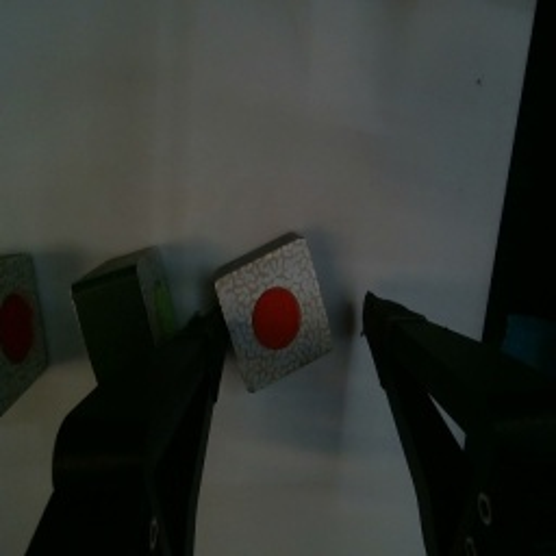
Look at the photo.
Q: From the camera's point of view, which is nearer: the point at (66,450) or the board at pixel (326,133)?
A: The point at (66,450).
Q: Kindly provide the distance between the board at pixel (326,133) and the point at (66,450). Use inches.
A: Approximately 4.9 inches.
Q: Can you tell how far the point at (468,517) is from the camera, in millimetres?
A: Approximately 82 millimetres.
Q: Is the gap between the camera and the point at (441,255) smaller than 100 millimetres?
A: No.
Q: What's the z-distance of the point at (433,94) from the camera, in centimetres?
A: Approximately 15.0 centimetres.
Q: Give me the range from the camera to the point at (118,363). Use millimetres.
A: Approximately 117 millimetres.
